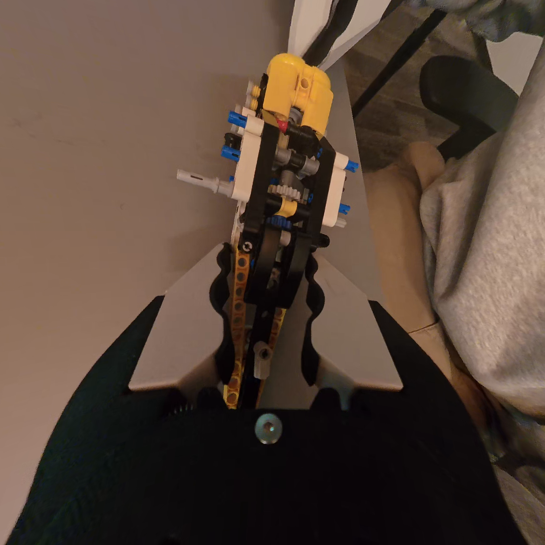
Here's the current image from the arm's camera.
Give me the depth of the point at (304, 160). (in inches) Maybe 4.5 in.
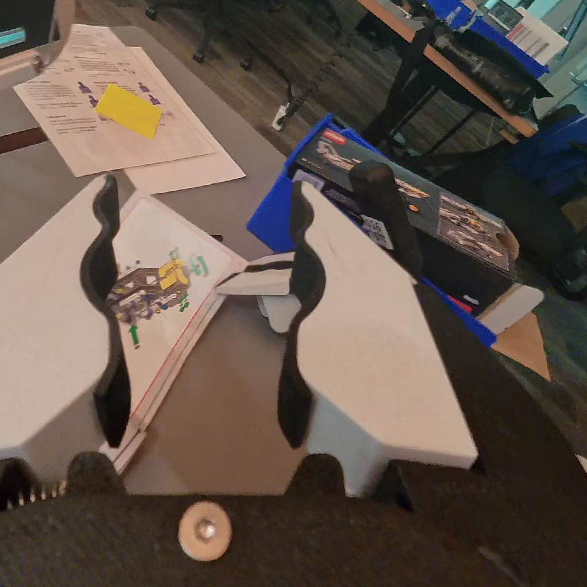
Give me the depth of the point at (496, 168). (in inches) Maybe 87.6 in.
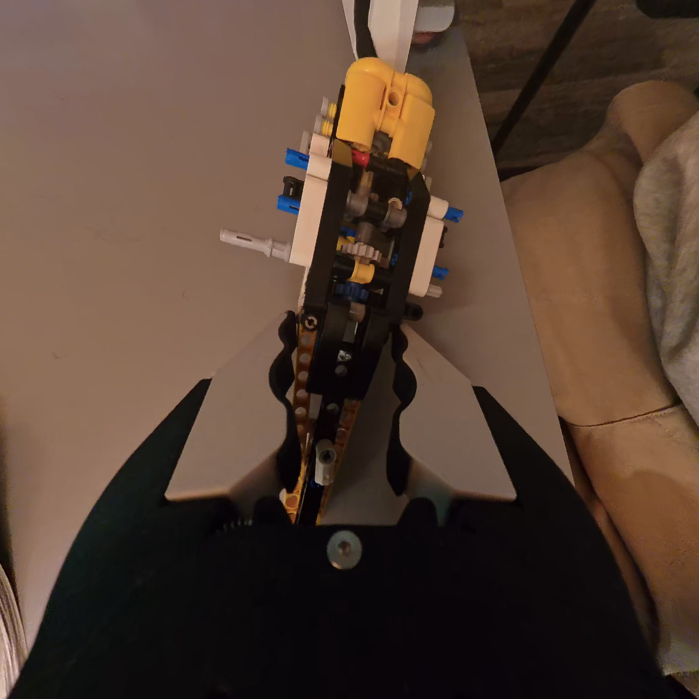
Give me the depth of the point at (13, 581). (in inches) Maybe 5.8 in.
